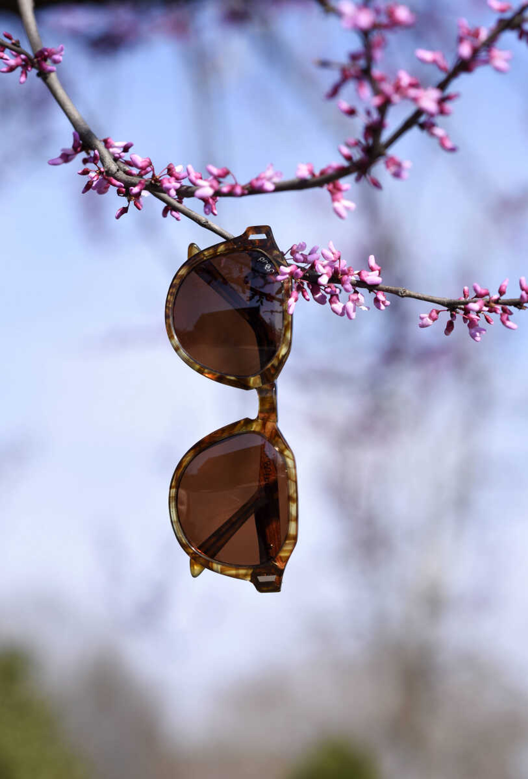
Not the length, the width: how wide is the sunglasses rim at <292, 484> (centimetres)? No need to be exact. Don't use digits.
six centimetres

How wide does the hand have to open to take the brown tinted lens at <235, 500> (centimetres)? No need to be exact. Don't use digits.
five centimetres

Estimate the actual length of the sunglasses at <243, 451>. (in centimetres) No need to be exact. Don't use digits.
thirteen centimetres

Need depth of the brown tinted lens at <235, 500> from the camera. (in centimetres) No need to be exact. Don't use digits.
forty-one centimetres

